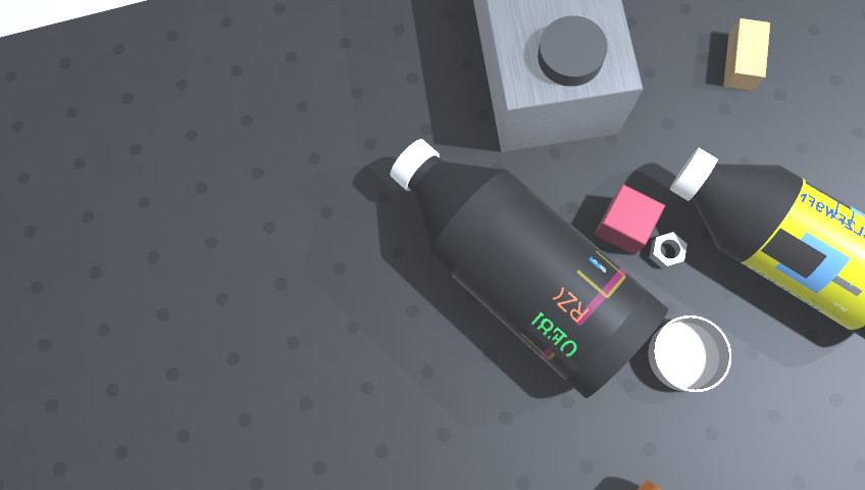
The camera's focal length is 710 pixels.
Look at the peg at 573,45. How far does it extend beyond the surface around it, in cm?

1.2 centimeters

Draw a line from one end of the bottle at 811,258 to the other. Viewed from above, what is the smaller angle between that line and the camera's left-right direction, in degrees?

35°

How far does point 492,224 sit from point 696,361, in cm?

15.8 centimeters

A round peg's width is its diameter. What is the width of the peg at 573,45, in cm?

3.8 centimeters

